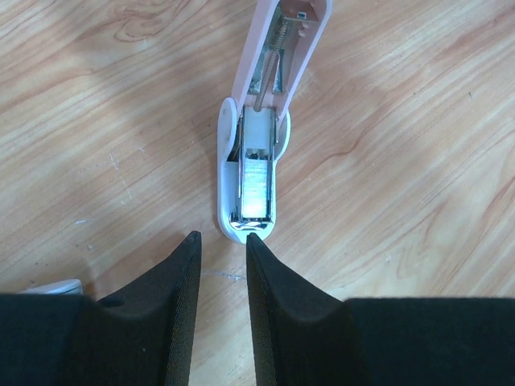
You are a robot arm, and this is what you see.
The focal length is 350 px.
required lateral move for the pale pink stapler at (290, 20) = right
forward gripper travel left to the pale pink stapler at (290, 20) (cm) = 4.4
